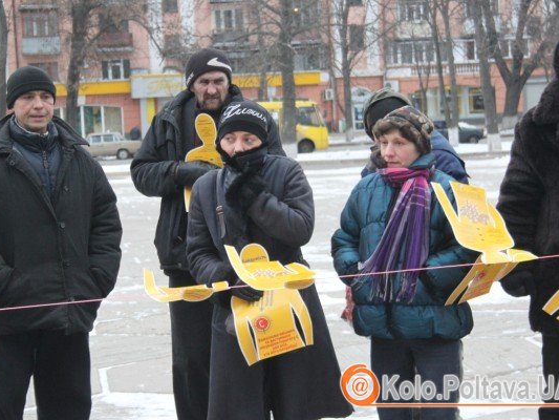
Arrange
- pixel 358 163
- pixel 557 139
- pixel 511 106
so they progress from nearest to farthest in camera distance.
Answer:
pixel 557 139 < pixel 358 163 < pixel 511 106

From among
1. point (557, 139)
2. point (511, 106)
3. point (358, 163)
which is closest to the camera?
point (557, 139)

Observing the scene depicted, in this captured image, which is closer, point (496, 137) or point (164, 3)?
point (496, 137)

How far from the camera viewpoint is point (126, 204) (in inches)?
1100

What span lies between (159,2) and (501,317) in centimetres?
5773

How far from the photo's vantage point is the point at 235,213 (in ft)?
19.9

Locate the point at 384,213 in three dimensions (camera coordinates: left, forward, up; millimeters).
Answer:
(-433, 6161, -15)

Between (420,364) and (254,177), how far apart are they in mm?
1027

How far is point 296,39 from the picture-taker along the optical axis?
245 ft

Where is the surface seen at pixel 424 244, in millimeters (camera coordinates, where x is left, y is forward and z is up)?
(-590, 6075, -139)

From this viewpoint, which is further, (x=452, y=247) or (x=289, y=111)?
(x=289, y=111)

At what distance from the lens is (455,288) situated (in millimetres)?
5976

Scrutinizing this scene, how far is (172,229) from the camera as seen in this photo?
7.27 metres

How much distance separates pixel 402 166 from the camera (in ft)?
20.4

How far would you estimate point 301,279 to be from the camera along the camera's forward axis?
5.63 m

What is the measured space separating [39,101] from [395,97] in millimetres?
1662

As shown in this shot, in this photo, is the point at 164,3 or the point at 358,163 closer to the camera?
the point at 358,163

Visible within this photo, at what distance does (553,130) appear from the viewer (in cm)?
600

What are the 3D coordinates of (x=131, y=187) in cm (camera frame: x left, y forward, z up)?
(344, 3462, 52)

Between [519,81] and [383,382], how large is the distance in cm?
6391

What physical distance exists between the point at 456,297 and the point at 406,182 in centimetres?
52

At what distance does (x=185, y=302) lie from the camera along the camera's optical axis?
23.4 ft

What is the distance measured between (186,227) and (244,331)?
5.11 ft
